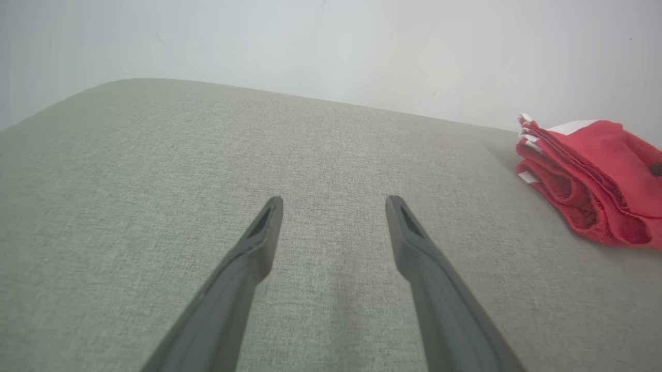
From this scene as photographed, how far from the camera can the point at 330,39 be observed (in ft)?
1.657

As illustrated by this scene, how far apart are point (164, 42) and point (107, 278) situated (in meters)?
0.555

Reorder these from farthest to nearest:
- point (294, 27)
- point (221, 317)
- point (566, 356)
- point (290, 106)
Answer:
point (294, 27)
point (290, 106)
point (566, 356)
point (221, 317)

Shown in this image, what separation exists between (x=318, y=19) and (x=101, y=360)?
1.883 feet

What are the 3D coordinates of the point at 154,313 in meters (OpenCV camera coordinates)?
(-0.096, 0.063, 0.132)

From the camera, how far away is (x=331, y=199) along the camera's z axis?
0.208 metres

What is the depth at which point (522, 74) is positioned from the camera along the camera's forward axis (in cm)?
54.5

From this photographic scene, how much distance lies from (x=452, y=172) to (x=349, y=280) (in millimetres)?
177

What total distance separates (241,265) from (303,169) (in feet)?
0.533

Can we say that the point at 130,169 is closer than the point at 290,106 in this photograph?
Yes

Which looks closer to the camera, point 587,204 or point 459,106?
point 587,204

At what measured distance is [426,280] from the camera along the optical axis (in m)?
0.071

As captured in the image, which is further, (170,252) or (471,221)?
(471,221)

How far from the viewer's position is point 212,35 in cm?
49.4

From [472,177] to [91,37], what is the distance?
0.752 m

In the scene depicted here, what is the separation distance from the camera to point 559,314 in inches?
6.51

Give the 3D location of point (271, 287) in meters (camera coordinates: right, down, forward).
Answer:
(-0.037, 0.055, 0.151)

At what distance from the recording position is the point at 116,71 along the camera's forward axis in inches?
20.70

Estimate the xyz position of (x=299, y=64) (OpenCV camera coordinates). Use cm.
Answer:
(-6.9, -28.6, 53.2)

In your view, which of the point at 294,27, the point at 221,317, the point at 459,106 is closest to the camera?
the point at 221,317

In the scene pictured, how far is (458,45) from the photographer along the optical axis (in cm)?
51.2

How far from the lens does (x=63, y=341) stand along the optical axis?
11.6 cm

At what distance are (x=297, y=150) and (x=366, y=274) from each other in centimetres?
14.4
